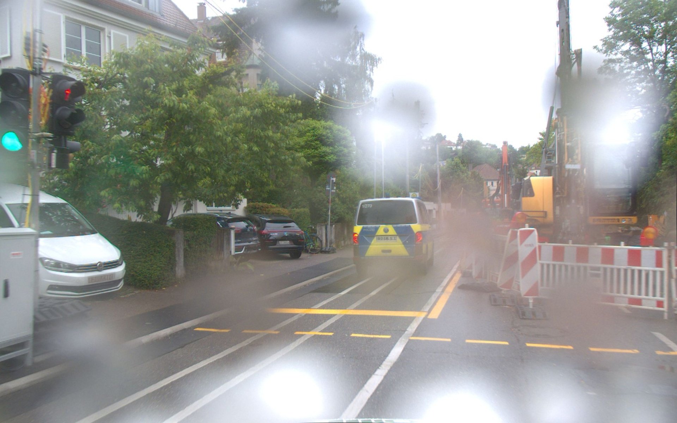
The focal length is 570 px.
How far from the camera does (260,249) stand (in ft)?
59.3

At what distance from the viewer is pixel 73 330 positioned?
21.1 feet

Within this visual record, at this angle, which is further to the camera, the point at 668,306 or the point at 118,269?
the point at 118,269

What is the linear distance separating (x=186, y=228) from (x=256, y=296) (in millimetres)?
3395

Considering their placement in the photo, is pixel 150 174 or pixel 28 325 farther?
pixel 150 174

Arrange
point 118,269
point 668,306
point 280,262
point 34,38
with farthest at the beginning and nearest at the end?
point 280,262 → point 118,269 → point 668,306 → point 34,38

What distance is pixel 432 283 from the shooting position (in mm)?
13008

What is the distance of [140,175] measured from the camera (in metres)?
11.2

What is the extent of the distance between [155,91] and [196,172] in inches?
71.7

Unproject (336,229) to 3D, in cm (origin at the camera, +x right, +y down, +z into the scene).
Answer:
(-34, 90, 2503)

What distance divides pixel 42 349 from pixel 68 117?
7.71ft

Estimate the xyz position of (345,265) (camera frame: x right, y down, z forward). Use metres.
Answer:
(0.03, 1.67, 17.25)

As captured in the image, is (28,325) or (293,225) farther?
(293,225)

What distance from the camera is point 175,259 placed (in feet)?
40.4

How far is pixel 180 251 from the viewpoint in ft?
41.2

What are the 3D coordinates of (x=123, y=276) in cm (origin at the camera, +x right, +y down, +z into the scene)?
(-407, 121, 1052)

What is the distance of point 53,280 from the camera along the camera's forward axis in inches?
362

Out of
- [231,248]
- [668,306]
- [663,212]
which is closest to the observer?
[668,306]

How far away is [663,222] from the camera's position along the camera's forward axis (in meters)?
30.2

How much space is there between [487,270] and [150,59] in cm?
796

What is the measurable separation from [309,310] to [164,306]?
248 cm

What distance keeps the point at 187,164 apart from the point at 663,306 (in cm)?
855

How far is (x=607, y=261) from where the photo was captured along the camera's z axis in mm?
9151
